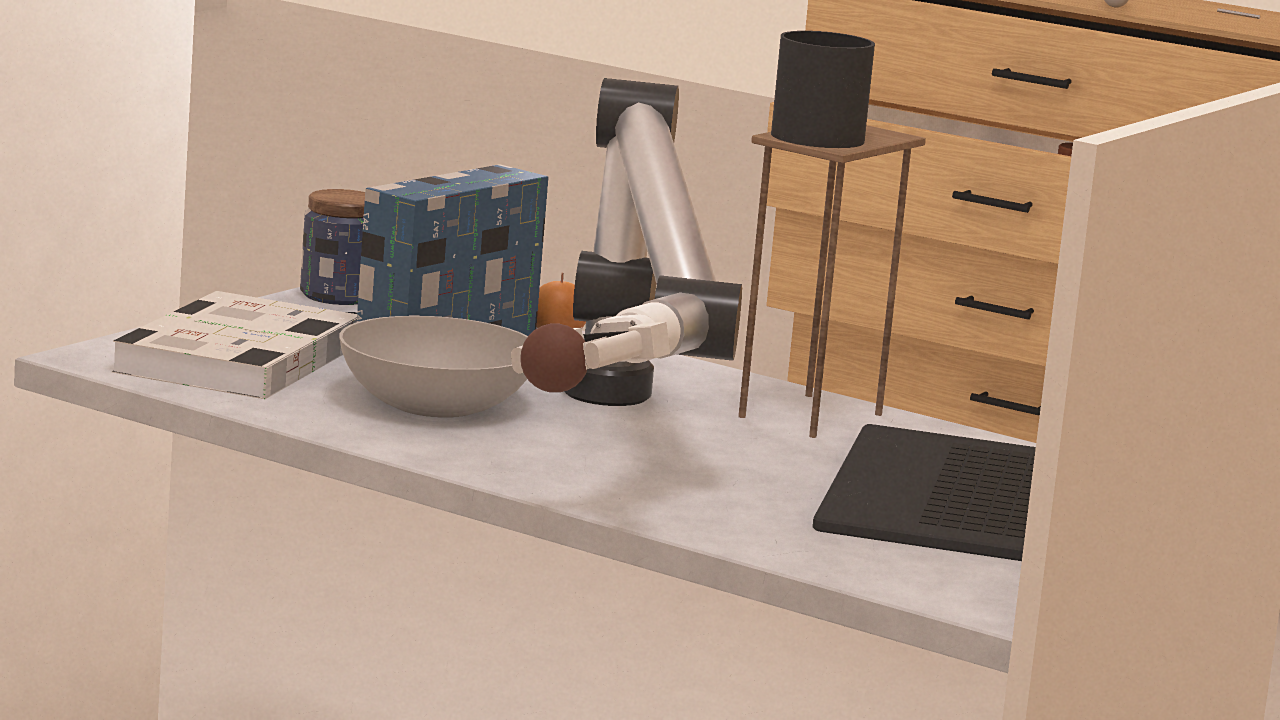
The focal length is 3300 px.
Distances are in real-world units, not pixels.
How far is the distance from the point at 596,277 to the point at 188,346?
0.395 meters

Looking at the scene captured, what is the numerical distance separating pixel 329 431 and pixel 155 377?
21.6 cm

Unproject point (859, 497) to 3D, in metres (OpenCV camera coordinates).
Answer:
(0.195, 0.122, 2.933)

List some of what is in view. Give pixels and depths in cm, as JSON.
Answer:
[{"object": "jar", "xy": [332, 246], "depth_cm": 345.5}, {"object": "book", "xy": [234, 344], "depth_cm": 317.2}]

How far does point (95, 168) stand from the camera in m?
3.600

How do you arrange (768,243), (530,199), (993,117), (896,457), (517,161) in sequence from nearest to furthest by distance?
1. (896,457)
2. (530,199)
3. (993,117)
4. (768,243)
5. (517,161)

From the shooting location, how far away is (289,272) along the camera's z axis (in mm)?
6167

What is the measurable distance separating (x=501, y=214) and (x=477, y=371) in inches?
11.95

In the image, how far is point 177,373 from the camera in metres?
3.137

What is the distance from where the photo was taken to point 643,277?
3.172 meters

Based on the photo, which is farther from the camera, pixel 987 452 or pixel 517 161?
pixel 517 161

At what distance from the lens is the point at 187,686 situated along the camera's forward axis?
13.429 feet

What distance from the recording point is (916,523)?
287.4 centimetres

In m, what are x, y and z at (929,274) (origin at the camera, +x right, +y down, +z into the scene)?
(0.413, -0.122, 4.710)

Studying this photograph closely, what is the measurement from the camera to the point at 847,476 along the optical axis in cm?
299.2

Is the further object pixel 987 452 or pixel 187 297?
pixel 187 297

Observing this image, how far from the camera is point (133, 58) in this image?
11.858ft

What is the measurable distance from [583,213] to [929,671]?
104.01 inches
